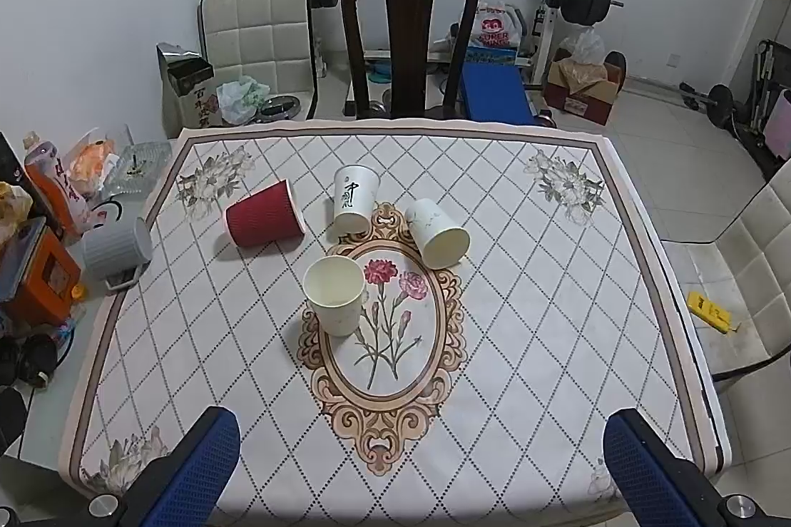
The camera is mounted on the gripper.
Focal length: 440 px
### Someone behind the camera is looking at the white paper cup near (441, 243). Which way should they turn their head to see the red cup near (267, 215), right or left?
left

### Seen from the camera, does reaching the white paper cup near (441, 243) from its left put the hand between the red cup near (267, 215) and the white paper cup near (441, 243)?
yes

